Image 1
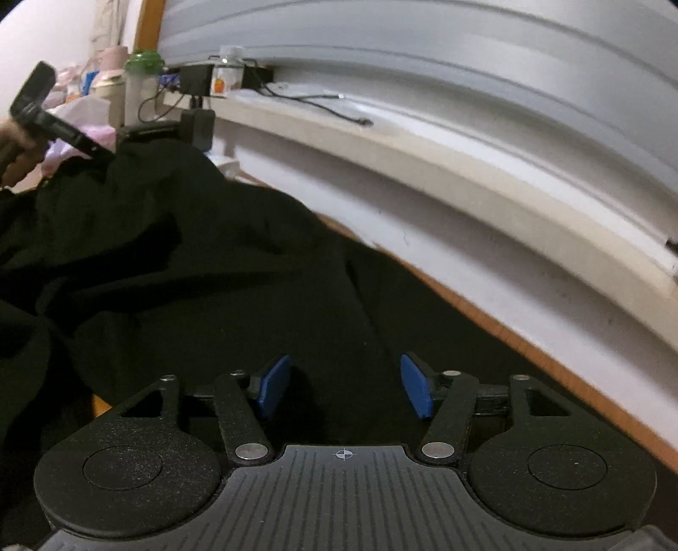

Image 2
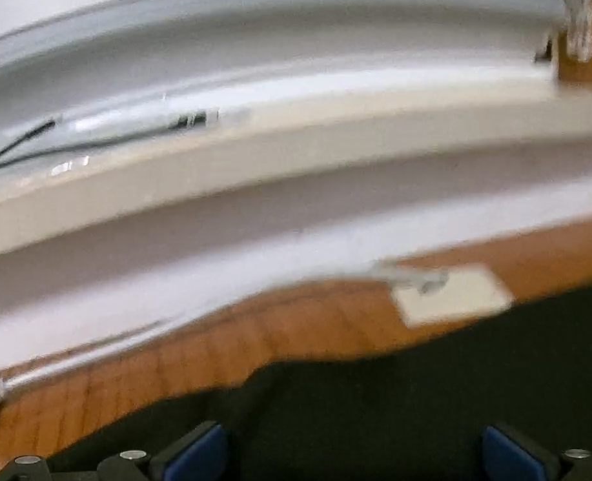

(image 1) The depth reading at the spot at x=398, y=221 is 31.2 cm.
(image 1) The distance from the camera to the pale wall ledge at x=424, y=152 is 24.9 cm.
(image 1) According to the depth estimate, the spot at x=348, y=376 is 17.2 cm from the camera.
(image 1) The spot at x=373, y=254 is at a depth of 27.9 cm.
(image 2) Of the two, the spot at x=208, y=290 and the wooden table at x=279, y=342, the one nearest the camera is the wooden table at x=279, y=342.
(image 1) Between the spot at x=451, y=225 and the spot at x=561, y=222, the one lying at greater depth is the spot at x=451, y=225.
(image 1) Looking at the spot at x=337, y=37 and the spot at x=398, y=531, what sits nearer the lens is the spot at x=398, y=531.
